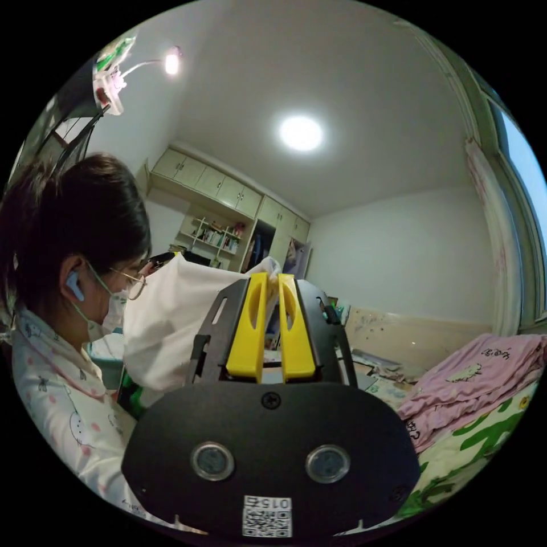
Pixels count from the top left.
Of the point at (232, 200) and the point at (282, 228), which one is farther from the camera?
The point at (282, 228) is the more distant one.
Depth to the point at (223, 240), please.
I'd estimate 471 cm.
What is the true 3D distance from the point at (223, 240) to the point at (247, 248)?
Looks like 85 cm.
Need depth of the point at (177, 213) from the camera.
Around 399 cm.
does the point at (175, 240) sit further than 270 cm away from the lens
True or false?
true
